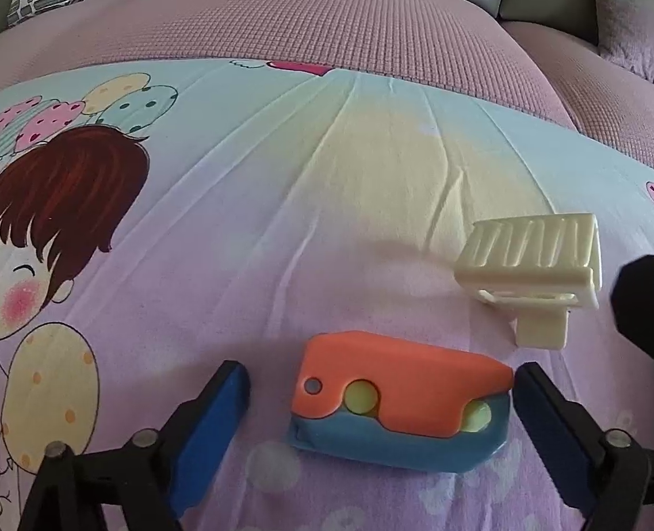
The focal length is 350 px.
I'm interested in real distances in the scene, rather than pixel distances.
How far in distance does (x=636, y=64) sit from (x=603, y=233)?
2.180 ft

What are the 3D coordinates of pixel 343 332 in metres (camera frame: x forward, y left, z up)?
(0.107, -0.005, -0.021)

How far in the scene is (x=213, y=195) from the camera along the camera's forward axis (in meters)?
0.154

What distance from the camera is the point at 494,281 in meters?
0.110

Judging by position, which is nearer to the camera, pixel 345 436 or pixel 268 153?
pixel 345 436

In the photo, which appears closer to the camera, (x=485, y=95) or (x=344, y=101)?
(x=344, y=101)

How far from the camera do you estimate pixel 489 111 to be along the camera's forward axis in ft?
0.739

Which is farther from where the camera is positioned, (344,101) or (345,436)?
(344,101)

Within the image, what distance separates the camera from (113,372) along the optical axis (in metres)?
0.110

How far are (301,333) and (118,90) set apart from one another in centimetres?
23.5

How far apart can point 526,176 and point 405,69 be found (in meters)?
0.160

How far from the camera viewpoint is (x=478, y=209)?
161mm

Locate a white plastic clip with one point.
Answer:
[534, 271]

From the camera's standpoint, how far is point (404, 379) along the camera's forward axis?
0.323 feet

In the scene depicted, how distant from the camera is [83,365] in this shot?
110 mm

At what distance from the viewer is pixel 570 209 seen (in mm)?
168

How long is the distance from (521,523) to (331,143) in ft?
0.636

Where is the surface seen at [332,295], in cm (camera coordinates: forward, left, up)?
(13.2, -0.2, -1.1)
